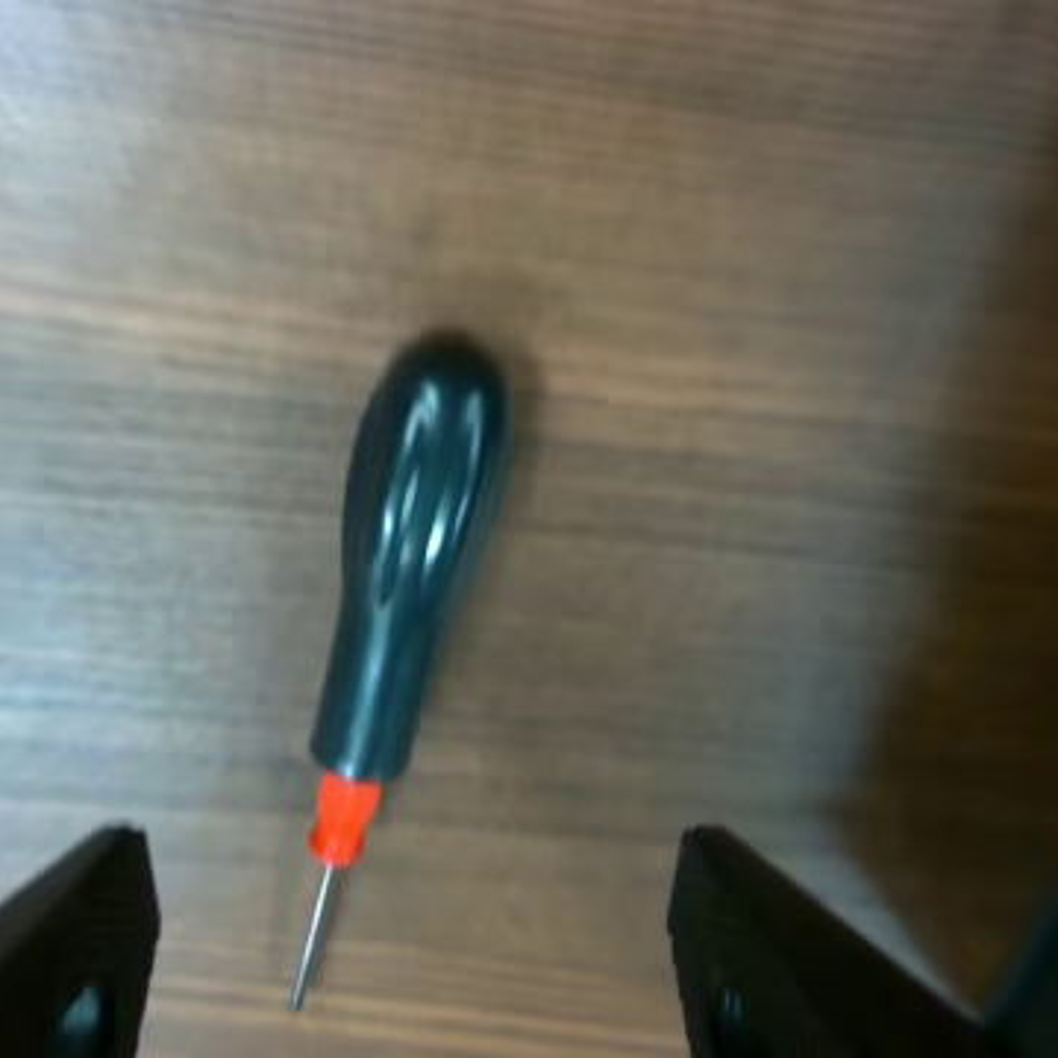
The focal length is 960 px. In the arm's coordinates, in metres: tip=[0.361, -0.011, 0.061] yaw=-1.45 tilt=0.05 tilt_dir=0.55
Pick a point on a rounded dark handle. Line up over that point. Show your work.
Rounded dark handle: at (430, 465)
Where the gripper would land: (423, 604)
Gap right in the image ≈ 0.000 m
Gap up in the image ≈ 0.023 m
Image right, in the arm's axes = (cos(yaw), sin(yaw)) = (cos(-1.45), sin(-1.45)) = (0.121, -0.993)
Image up, in the arm's axes = (-sin(yaw), cos(yaw)) = (0.993, 0.121)
Move = gap right · image right + gap up · image up = 0.000 · (0.121, -0.993) + 0.023 · (0.993, 0.121) = (0.023, 0.003) m
Target = tip + move = (0.361, -0.011) + (0.023, 0.003) = (0.384, -0.008) m
Distance to move = √(0.023² + 0.003²) = 0.023 m
Lined up to begin with (within 0.02 m)? 0.023 ≥ 0.02, so no
